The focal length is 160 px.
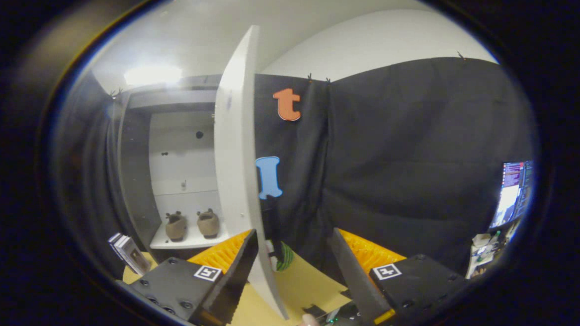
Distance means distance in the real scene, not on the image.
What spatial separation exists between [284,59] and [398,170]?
182.8 cm

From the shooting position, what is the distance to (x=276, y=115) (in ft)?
2.931

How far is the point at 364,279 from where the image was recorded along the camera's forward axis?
59 mm

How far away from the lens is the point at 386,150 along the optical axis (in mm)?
685

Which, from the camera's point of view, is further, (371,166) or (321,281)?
(371,166)

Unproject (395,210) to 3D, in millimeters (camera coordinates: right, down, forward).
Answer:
(503, 258, 629)

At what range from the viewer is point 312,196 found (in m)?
0.986

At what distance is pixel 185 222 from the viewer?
0.591 metres

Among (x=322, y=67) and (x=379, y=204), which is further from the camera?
(x=322, y=67)

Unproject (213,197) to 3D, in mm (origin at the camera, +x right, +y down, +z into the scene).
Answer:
(-382, 191, 736)

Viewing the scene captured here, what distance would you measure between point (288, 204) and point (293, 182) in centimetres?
15.8

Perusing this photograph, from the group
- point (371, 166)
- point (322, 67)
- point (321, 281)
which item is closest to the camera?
point (321, 281)

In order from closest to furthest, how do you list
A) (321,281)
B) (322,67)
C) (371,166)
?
1. (321,281)
2. (371,166)
3. (322,67)

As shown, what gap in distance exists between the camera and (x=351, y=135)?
33.72 inches

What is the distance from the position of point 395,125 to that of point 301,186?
639mm

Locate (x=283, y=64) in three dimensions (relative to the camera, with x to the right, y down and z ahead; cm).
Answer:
(-10.3, -133.3, 158.6)

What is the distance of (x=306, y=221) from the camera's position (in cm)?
100.5

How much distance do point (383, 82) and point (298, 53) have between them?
1.186m

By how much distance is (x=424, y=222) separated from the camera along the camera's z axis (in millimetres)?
500

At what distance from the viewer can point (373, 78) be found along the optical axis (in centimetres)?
71.0

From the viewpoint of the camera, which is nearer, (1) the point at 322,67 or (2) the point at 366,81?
(2) the point at 366,81

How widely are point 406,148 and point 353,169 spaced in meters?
0.321

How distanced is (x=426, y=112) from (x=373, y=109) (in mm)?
291
